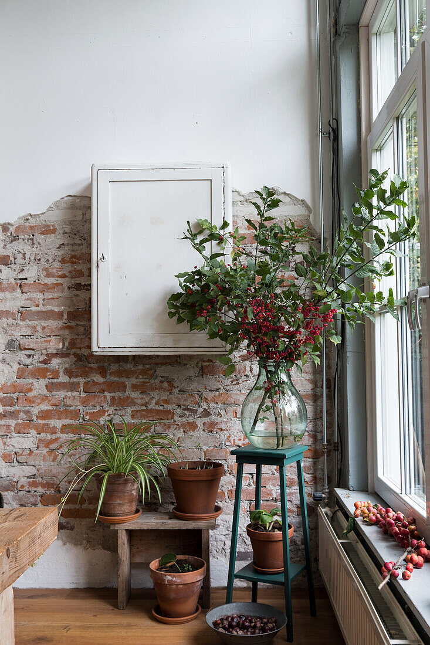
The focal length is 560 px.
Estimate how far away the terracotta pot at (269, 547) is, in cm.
256.8
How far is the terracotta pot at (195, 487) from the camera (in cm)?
278.3
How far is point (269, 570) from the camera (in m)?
2.562
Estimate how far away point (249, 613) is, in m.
2.438
